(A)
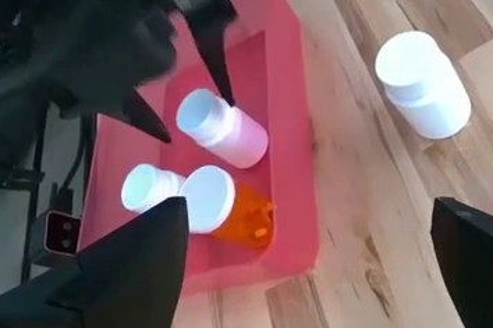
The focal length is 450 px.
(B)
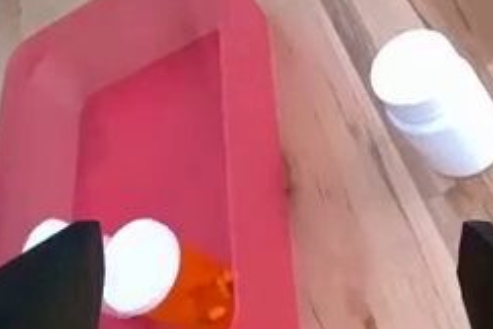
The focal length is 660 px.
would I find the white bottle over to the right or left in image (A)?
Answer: right
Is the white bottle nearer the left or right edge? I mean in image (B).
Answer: right
